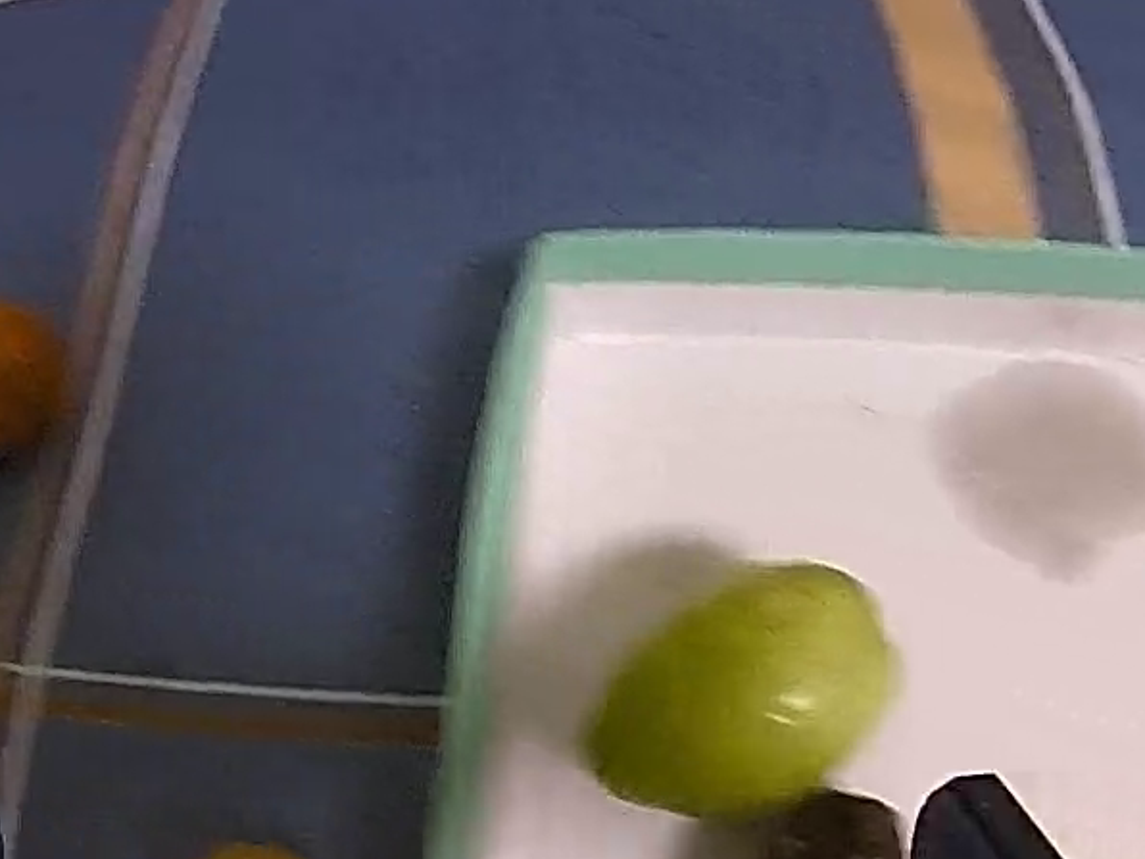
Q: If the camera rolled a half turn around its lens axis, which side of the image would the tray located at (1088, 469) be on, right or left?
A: left
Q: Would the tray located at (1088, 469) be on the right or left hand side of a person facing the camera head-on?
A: left
